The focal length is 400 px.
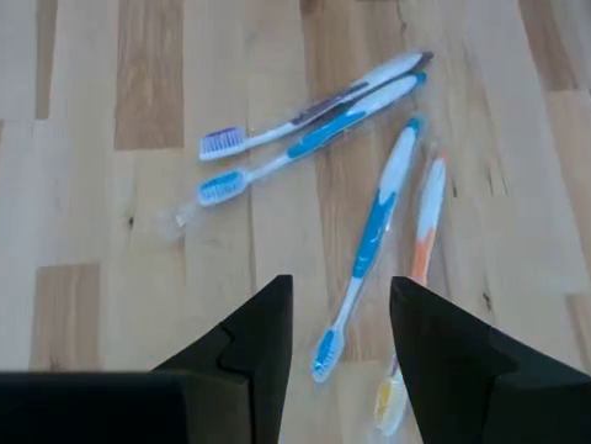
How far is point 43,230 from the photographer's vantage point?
9.92 inches

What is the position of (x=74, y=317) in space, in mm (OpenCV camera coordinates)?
(-132, 57, 240)

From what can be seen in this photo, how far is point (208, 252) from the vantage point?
0.829 feet

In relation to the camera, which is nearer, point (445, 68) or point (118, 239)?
point (118, 239)

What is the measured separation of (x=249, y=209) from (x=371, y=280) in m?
0.091

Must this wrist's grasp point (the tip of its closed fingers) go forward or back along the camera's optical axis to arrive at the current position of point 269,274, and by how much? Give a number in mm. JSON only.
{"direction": "forward", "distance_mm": 142}

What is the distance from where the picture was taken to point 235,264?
0.251 m

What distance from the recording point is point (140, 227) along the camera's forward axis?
0.255 m

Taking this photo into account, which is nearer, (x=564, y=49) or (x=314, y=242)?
(x=314, y=242)

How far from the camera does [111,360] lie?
23.4 cm

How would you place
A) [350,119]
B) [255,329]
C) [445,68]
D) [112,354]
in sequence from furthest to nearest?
1. [445,68]
2. [350,119]
3. [112,354]
4. [255,329]

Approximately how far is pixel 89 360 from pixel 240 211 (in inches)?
4.91

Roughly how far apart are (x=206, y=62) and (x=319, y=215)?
0.138 metres

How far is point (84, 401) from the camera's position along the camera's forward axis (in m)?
0.035

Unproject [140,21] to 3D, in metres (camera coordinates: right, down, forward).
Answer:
(-0.113, -0.147, 0.293)

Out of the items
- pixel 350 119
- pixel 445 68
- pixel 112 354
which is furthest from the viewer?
pixel 445 68

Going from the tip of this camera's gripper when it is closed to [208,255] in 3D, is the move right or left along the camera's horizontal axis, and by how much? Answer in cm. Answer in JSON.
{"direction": "left", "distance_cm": 6.7}

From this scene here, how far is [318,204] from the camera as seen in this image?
0.865ft

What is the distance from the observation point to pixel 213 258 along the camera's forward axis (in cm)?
25.2

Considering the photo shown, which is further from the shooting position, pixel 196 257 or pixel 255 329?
pixel 196 257

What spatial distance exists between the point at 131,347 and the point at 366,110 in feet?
0.700

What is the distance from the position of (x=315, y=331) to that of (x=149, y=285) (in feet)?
0.346

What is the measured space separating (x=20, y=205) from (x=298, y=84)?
200 mm

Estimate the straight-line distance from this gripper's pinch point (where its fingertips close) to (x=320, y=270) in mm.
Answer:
144

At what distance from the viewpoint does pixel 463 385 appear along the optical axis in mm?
64

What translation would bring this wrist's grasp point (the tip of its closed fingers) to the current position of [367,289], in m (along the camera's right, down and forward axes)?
(0.033, 0.023, 0.142)

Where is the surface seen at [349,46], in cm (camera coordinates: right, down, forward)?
(4.0, -13.1, 29.6)
